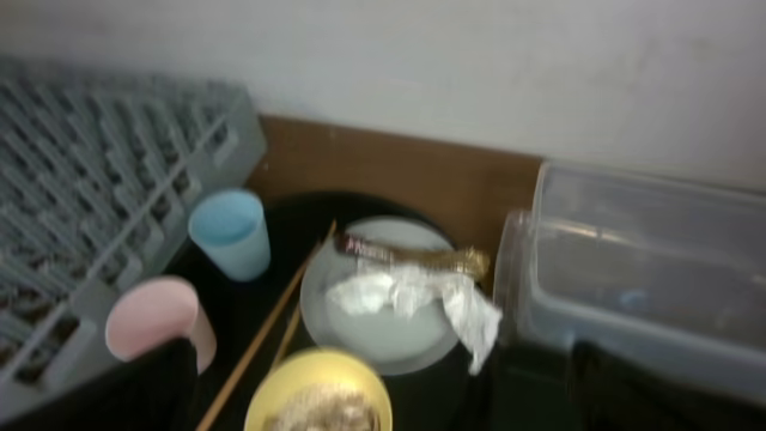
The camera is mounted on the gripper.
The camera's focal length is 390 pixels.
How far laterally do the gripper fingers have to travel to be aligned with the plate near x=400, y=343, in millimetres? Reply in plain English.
Lining my fingers up with the plate near x=400, y=343 takes a sideways move of 20 mm right.
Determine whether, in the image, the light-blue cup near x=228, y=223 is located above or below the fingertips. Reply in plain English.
In the image, the light-blue cup near x=228, y=223 is above the fingertips.
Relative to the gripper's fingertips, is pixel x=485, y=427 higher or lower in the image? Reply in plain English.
Pixel x=485, y=427 is lower in the image.
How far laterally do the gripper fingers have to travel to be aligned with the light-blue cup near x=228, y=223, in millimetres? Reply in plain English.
Lining my fingers up with the light-blue cup near x=228, y=223 takes a sideways move of 175 mm left.
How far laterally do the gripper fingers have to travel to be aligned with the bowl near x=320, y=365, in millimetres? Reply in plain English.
Lining my fingers up with the bowl near x=320, y=365 takes a sideways move of 56 mm left.
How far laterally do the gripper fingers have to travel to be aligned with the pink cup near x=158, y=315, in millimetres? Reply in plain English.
Lining my fingers up with the pink cup near x=158, y=315 takes a sideways move of 209 mm left.
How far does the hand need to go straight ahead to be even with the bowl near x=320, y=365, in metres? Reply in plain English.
In the gripper's forward direction, the gap from the tips to the bowl near x=320, y=365 measures 0.196 m.
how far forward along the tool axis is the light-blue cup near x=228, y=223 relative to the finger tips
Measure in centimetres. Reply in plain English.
In the gripper's forward direction, the gap from the tips to the light-blue cup near x=228, y=223 measures 32.5 cm.
